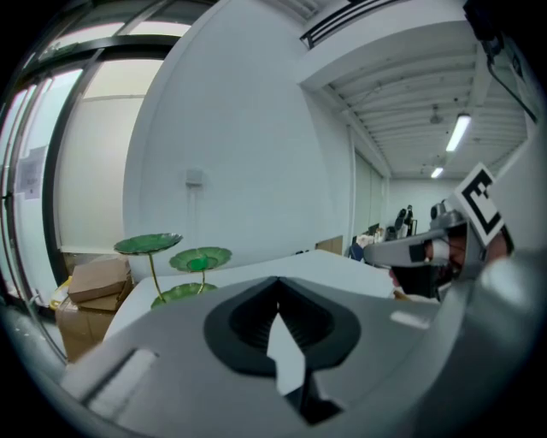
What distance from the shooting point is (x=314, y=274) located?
0.63 m

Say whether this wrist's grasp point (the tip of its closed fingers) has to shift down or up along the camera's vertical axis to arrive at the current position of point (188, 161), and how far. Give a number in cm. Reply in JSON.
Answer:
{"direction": "up", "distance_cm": 33.7}

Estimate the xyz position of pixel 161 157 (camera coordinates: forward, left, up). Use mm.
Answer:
(505, 569, 287)

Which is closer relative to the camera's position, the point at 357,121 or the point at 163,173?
the point at 163,173

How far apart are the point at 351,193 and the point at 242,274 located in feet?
6.23

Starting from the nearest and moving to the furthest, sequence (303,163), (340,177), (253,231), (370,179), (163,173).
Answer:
1. (163,173)
2. (253,231)
3. (303,163)
4. (340,177)
5. (370,179)

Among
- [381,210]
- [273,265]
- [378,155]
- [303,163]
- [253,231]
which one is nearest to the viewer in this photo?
[273,265]

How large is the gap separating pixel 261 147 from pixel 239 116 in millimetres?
260

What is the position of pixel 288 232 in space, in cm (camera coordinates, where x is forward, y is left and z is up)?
(104.6, -12.1, -14.8)

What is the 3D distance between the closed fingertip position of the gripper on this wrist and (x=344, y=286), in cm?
57.1

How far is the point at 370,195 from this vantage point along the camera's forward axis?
10.513 feet

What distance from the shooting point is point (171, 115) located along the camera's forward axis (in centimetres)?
49.1

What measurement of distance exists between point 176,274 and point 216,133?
2.741ft

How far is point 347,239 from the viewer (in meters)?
1.81

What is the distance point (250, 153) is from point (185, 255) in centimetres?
70.1

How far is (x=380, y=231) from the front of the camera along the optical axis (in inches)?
154.10

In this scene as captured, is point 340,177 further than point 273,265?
Yes

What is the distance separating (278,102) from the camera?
0.90 m

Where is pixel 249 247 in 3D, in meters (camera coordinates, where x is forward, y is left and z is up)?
(0.843, 0.159, -0.225)

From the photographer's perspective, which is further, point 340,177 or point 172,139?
point 340,177

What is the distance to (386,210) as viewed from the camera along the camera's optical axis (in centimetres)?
431.3

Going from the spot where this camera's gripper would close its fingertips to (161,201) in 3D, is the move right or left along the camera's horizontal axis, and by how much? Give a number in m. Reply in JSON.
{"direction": "left", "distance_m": 0.572}

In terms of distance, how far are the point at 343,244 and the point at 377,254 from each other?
1.86 metres

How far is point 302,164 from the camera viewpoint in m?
1.10

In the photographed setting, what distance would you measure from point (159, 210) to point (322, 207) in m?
1.36

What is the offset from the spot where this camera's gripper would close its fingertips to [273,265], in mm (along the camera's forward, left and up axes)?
(622, 12, -251)

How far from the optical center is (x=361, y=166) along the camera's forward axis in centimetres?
272.2
